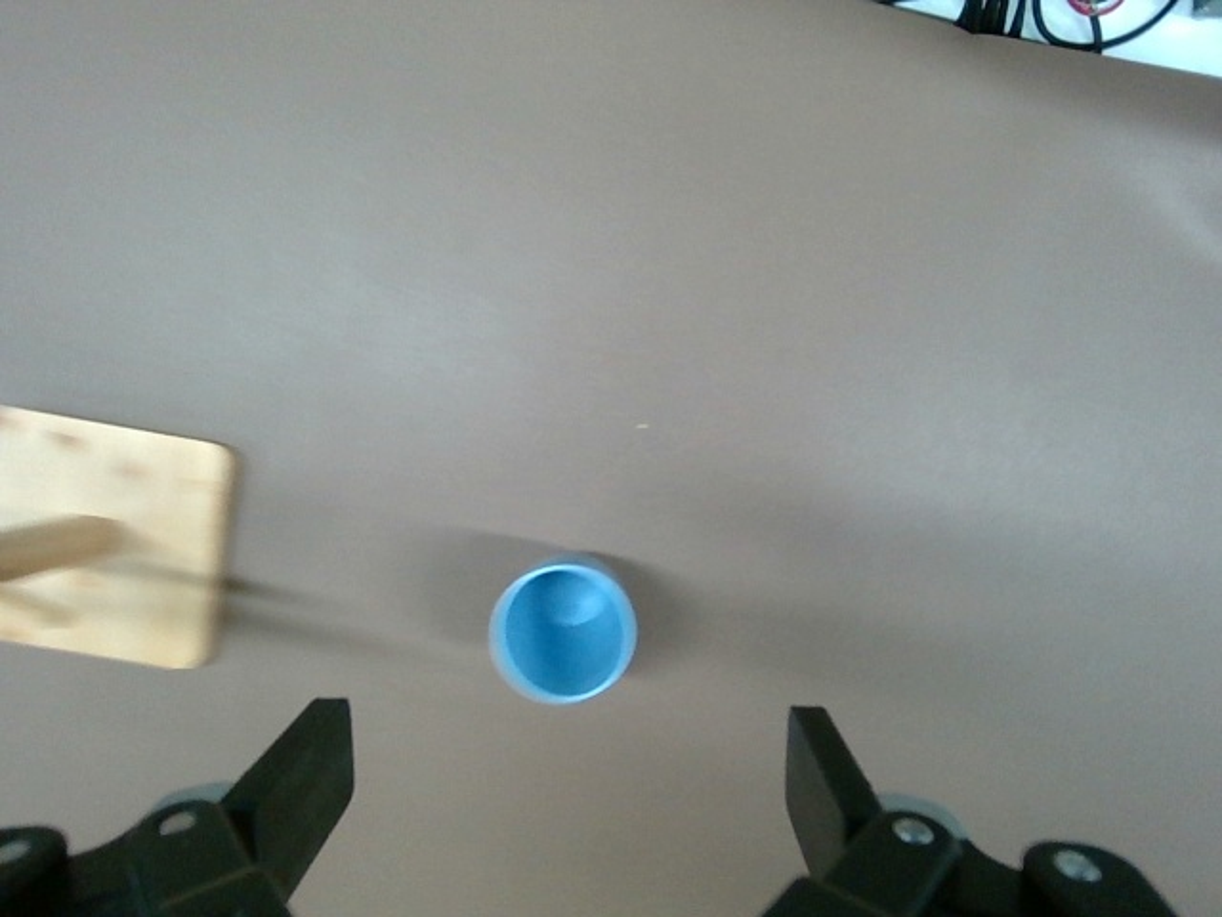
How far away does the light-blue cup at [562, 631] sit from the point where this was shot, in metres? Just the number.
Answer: 0.509
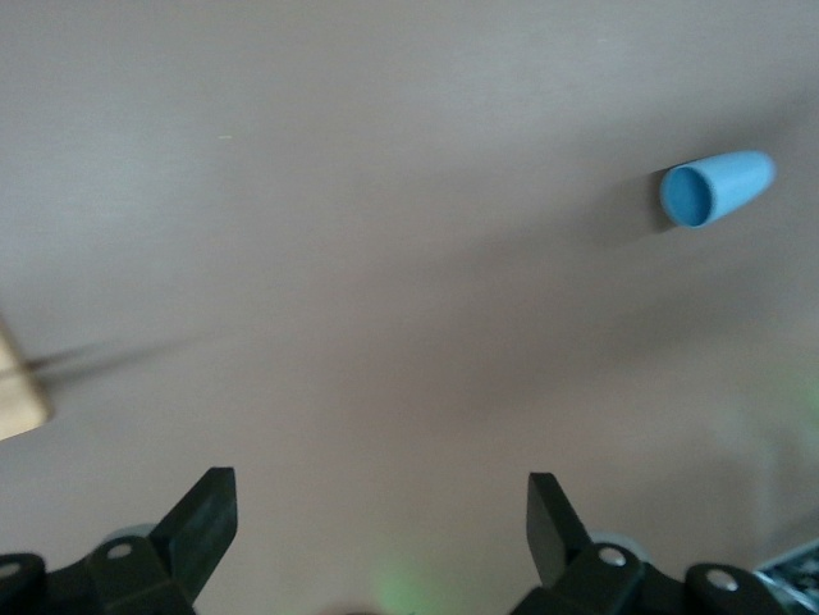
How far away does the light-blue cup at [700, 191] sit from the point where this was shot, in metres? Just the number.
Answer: 0.624
